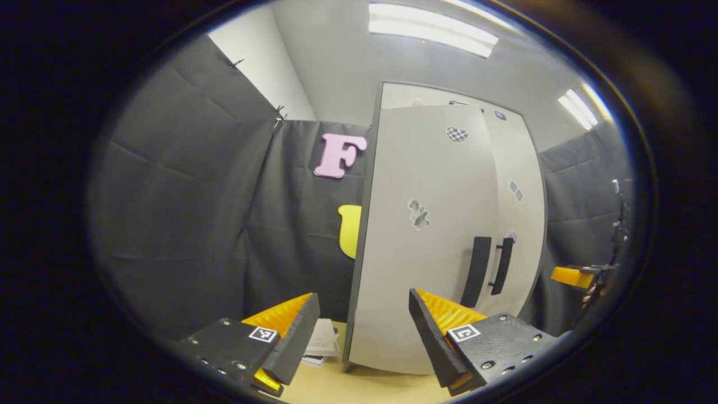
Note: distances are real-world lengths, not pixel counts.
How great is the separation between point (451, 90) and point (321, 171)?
85.6cm

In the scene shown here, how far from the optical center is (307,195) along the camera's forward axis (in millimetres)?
984

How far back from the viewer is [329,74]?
1.871m

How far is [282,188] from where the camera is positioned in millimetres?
959

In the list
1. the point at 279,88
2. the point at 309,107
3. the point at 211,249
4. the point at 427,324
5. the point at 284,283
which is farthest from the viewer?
the point at 309,107

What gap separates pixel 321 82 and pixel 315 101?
1.582 ft

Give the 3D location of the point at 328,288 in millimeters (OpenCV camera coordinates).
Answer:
(-168, 513, 842)

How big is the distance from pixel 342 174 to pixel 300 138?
0.422 m

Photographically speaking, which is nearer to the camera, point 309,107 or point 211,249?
point 211,249

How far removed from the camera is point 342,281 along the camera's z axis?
858 mm

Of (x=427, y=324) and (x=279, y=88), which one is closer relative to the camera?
(x=427, y=324)

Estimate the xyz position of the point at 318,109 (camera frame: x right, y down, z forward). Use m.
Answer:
(-0.720, -1.846, 2.683)

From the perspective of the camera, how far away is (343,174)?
1.053 meters

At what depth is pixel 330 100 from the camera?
2.427m

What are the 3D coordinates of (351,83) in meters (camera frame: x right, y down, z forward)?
(-0.116, -1.934, 2.020)

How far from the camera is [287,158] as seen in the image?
40.85 inches

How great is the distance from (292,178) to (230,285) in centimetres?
77.2

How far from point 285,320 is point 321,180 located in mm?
977

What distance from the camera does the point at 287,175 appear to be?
999 millimetres

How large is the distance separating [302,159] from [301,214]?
39.2 cm

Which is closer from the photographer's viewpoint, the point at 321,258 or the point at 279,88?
the point at 321,258

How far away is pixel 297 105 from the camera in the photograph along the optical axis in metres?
2.050

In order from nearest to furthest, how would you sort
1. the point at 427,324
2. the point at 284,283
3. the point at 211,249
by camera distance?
1. the point at 427,324
2. the point at 211,249
3. the point at 284,283
